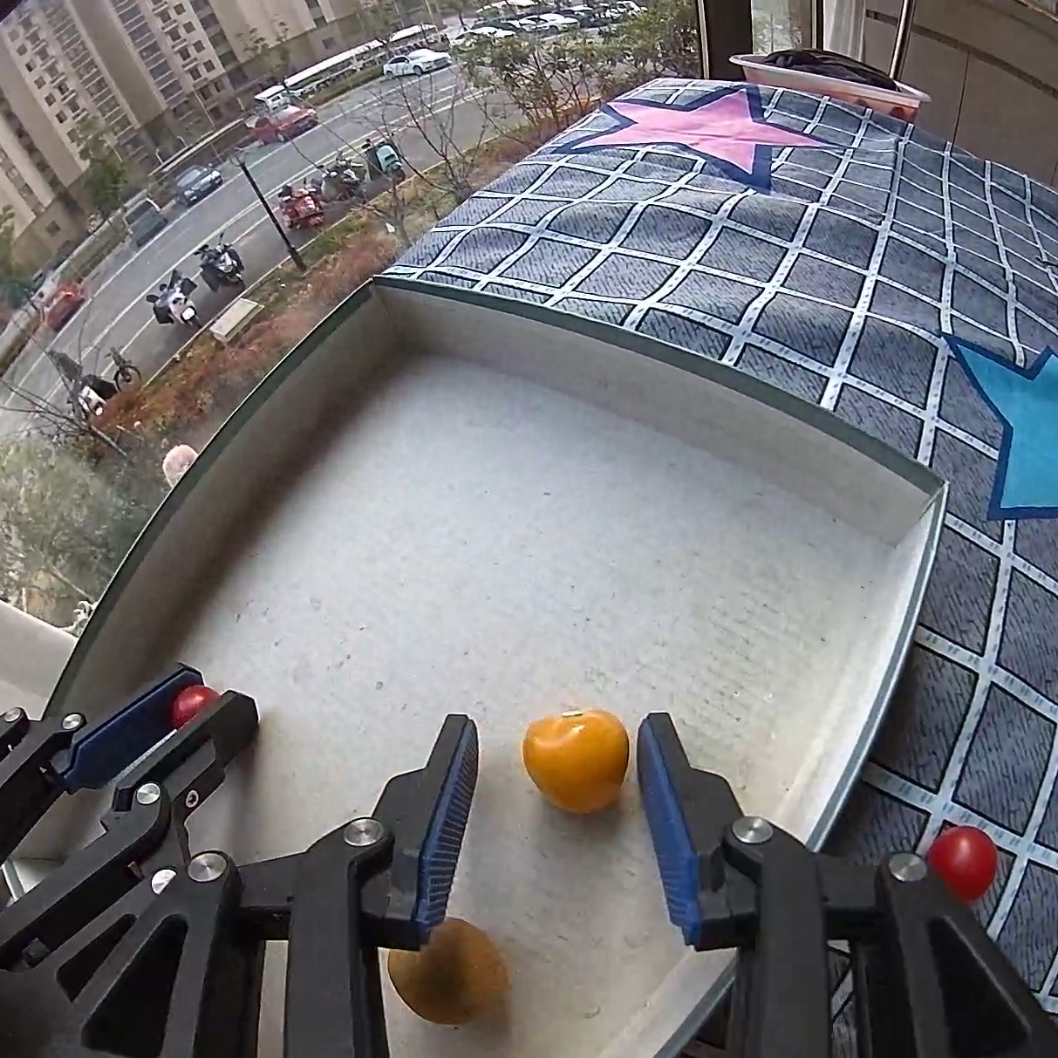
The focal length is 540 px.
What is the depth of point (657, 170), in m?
0.245
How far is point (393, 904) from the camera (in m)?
0.066
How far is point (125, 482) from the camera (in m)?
1.521
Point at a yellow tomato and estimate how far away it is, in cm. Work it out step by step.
Pixel: (575, 758)
Edge pixels: (524, 768), (629, 757)
Apparent span = √((629 - 524)² + (768 - 757)²) = 106 px
Real span ≈ 2.2 cm
Depth = focal length · real span / apparent span = 540 · 2.2 / 106 = 11.2 cm
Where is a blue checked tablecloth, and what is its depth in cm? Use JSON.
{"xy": [743, 261], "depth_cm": 20.1}
